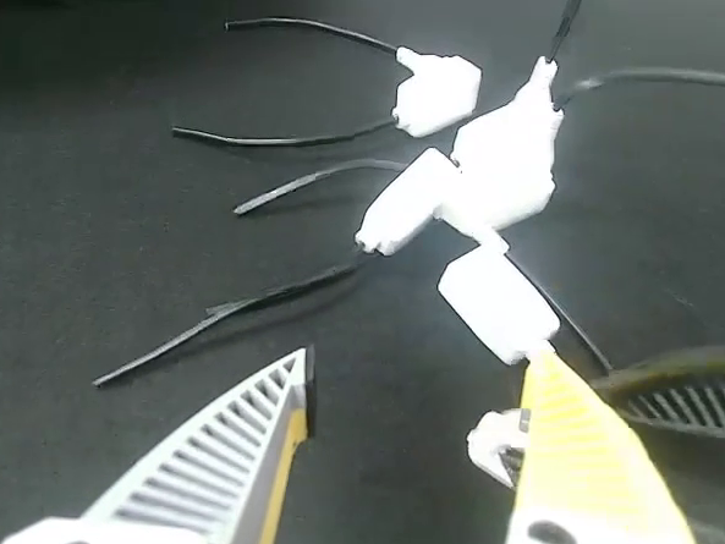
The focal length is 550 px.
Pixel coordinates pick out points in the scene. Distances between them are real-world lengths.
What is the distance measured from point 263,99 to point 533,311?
0.645 feet

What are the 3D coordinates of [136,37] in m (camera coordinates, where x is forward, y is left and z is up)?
(0.347, 0.143, 0.149)

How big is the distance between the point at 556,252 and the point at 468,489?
0.427 feet

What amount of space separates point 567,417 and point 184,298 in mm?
192

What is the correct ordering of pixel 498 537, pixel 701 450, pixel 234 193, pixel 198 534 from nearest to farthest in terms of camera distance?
pixel 198 534 < pixel 701 450 < pixel 498 537 < pixel 234 193

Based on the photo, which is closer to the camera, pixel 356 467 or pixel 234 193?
pixel 356 467

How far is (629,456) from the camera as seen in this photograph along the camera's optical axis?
0.091 metres

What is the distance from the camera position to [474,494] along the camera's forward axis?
21.9 centimetres

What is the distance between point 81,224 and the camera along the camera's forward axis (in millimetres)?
268

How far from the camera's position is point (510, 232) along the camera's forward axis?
0.292 m

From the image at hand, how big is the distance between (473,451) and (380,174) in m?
0.183

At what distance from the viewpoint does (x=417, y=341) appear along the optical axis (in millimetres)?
252

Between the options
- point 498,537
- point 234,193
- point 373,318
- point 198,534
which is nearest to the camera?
point 198,534

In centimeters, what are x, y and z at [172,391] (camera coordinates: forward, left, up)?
(22.8, 7.8, -5.0)

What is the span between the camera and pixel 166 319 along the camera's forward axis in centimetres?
24.5

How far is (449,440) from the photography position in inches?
9.04

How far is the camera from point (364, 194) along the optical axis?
296mm

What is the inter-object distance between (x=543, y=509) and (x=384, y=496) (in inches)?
5.88

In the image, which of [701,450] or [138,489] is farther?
[701,450]

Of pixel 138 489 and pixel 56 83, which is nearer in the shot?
pixel 138 489

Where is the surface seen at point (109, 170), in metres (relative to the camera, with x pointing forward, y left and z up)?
(0.287, 0.133, 0.053)

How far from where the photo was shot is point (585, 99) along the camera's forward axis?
1.170 ft

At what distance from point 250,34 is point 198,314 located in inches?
8.13
